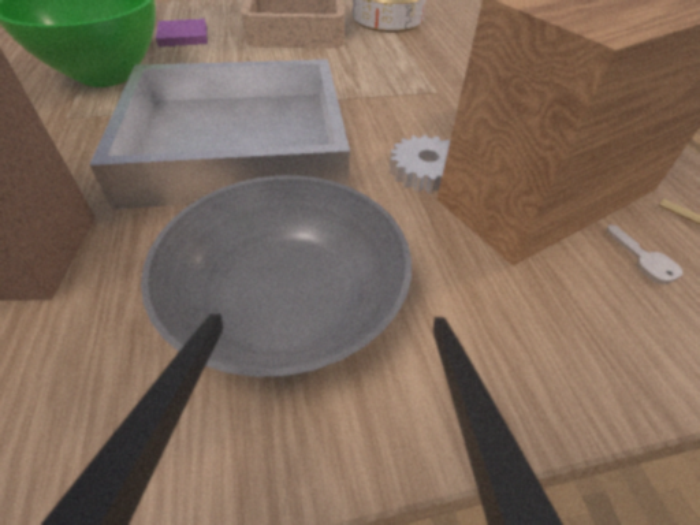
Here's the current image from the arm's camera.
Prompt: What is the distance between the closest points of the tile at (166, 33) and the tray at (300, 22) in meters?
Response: 0.040

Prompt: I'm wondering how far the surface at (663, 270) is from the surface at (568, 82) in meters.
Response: 0.137

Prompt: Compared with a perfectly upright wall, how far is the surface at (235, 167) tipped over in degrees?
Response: 0

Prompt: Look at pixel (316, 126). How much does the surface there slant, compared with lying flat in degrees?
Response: 1

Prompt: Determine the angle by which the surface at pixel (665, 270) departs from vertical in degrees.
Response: 87

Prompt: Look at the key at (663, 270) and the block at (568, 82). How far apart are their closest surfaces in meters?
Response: 0.008

